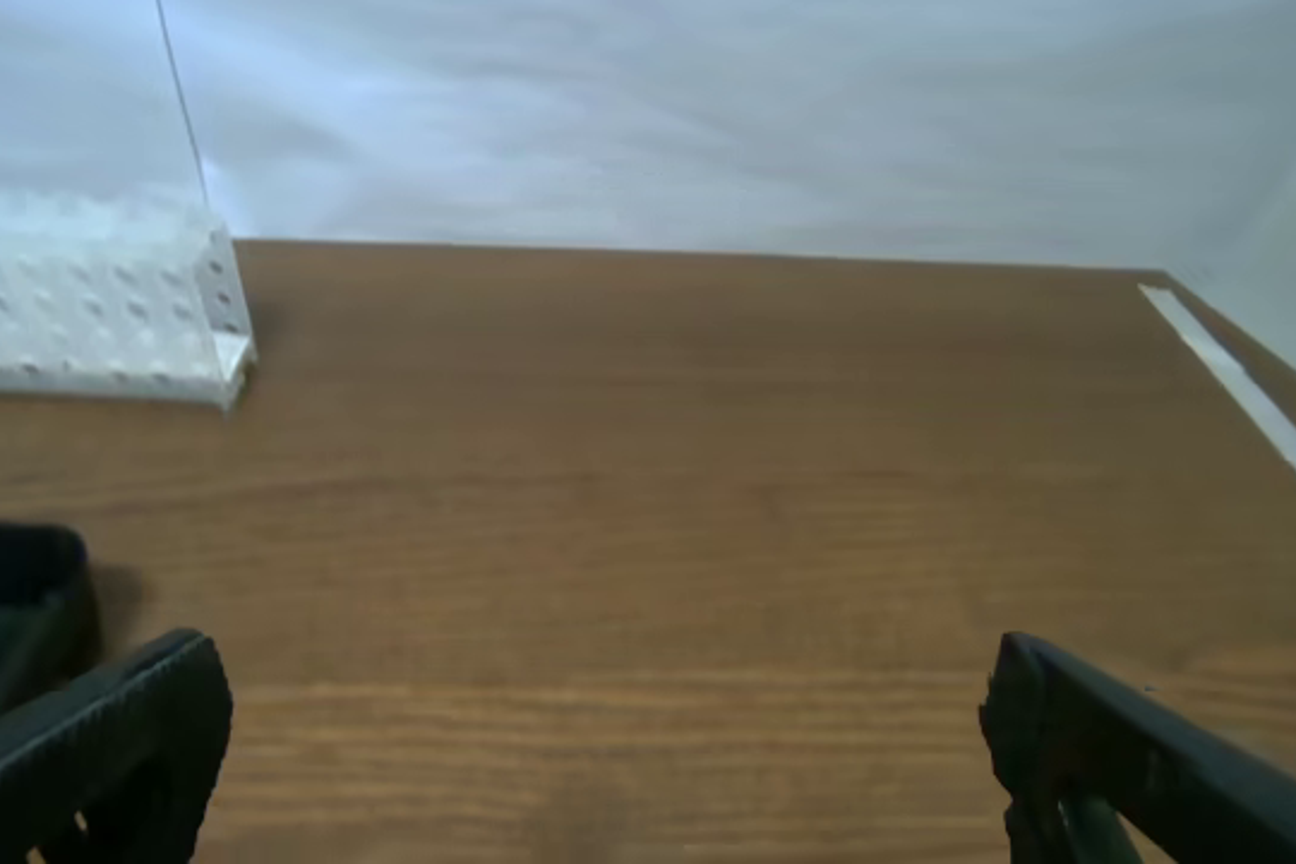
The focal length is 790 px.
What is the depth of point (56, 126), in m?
0.516
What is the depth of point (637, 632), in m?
0.332
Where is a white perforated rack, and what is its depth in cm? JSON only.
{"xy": [22, 291], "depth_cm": 39.0}
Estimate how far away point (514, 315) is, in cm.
52.5
